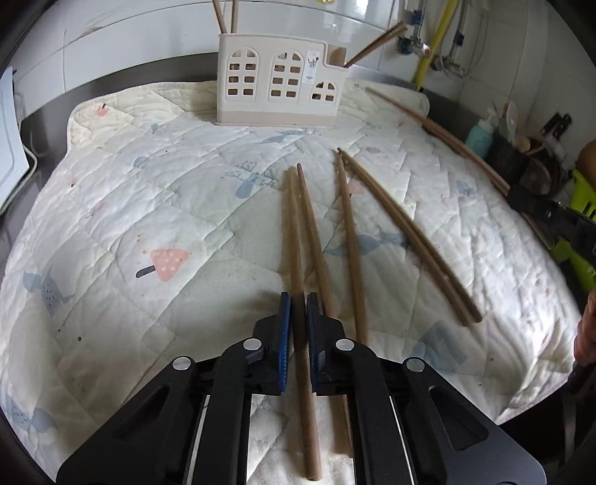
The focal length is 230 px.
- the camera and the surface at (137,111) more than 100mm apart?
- Yes.
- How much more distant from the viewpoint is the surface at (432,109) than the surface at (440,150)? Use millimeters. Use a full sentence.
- The camera's distance to the surface at (432,109) is greater than its distance to the surface at (440,150) by 73mm.
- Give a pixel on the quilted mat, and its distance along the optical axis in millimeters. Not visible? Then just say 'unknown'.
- (149,187), 179mm
